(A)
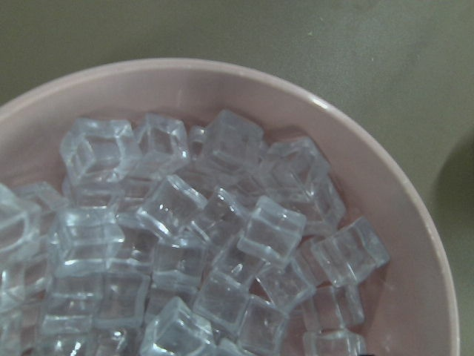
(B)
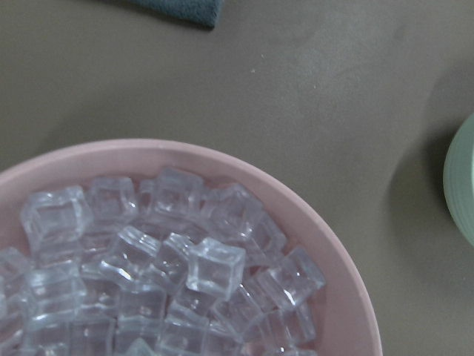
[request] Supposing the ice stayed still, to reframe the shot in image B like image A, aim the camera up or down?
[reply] down
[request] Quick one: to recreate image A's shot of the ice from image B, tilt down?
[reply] yes
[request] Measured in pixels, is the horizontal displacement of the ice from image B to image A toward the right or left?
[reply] left
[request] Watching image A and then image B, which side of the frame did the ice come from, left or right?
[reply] left
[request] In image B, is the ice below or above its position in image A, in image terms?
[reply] below
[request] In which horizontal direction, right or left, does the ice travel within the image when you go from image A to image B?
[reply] right
